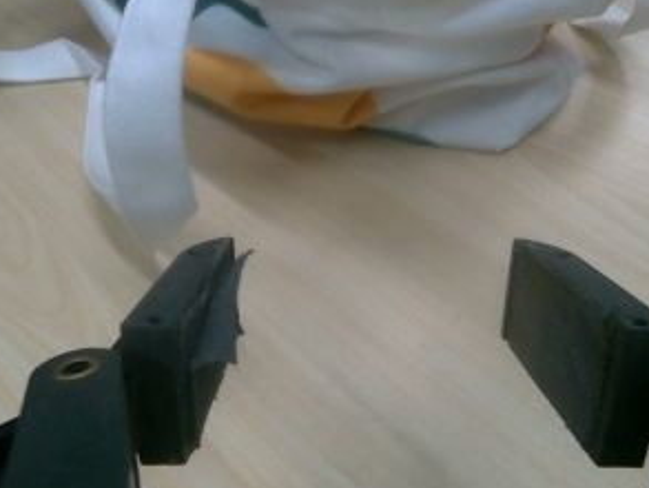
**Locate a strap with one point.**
138,116

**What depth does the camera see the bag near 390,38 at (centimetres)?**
17.4 centimeters.

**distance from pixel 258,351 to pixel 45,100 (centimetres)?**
19.9 centimeters.

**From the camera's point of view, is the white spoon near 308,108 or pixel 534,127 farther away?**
This photo doesn't show any white spoon.

